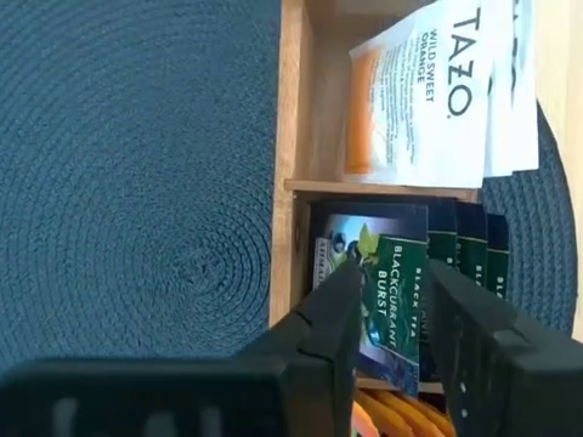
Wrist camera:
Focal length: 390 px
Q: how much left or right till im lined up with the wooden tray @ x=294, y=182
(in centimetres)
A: Close to 3.0 centimetres to the left.
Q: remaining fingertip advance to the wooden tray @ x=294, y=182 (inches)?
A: The wooden tray @ x=294, y=182 is 1.9 inches ahead.
